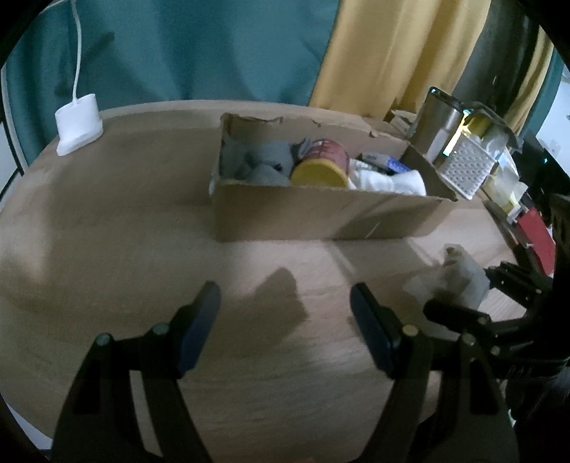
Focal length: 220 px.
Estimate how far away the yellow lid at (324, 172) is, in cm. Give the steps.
Real span ≈ 4.9 cm
Opposite edges: (292, 171), (345, 173)
Span in pixels = √((345 - 292)² + (173 - 171)²) = 53 px
Distance from the camera = focal length · real span / span in pixels = 220 · 4.9 / 53 = 20.3 cm
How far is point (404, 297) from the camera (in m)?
0.182
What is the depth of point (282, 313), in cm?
15.6
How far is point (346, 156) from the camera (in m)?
0.220
